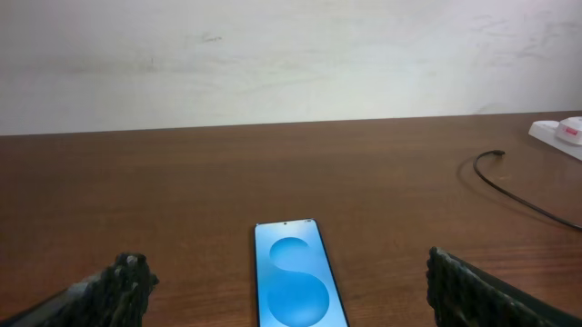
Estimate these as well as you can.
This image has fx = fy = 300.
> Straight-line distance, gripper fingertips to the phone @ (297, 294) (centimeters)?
19.7cm.
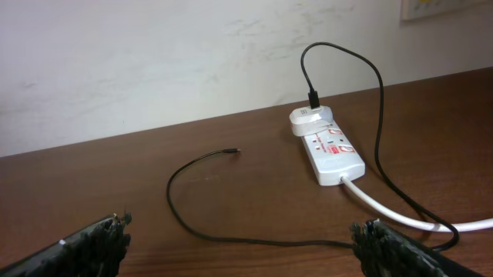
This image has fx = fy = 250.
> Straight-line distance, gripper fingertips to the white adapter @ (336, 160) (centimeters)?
28.9cm.
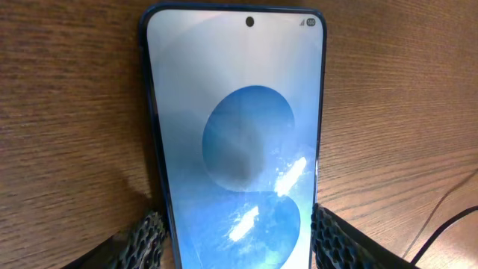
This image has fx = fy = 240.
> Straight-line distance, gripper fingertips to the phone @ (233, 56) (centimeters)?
6.2cm.
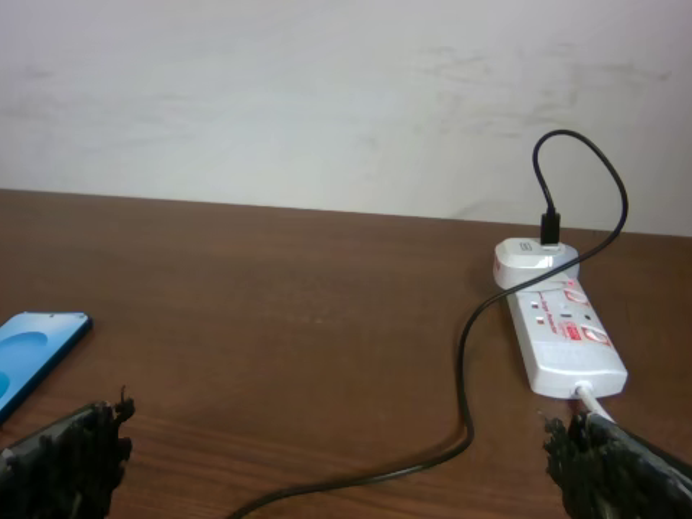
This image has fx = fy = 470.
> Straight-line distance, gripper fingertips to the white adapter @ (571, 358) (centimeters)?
29.9cm.
